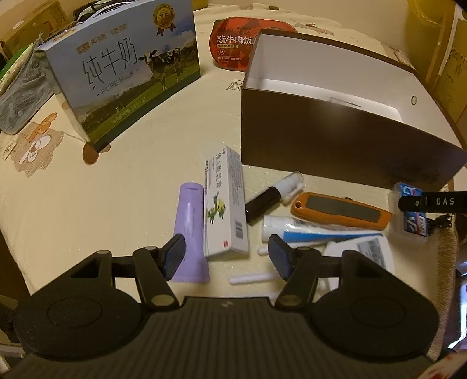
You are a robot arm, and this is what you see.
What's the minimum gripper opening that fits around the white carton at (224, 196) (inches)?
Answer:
Probably around 1.8 inches.
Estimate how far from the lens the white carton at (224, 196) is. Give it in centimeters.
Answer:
About 22.7 centimeters.
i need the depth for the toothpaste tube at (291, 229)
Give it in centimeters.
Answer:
Approximately 21.6 centimeters.
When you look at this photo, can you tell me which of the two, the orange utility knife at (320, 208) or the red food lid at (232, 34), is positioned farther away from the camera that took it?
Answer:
The red food lid, I'd say.
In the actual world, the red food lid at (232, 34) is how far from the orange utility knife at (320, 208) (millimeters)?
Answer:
Roughly 408 millimeters.
